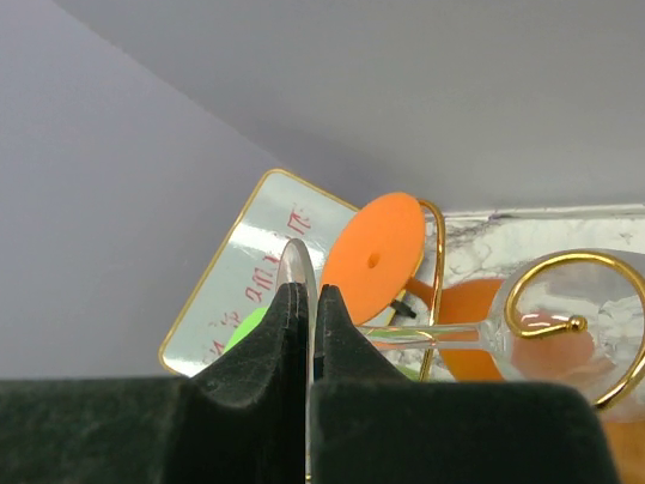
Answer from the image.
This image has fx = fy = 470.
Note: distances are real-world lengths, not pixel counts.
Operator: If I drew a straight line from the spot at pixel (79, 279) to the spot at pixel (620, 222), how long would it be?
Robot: 29.0 inches
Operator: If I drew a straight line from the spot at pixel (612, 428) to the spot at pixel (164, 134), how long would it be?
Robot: 28.3 inches
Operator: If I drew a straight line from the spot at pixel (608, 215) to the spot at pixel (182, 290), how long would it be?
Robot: 25.0 inches
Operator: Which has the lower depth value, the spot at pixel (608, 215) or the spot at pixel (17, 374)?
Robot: the spot at pixel (608, 215)
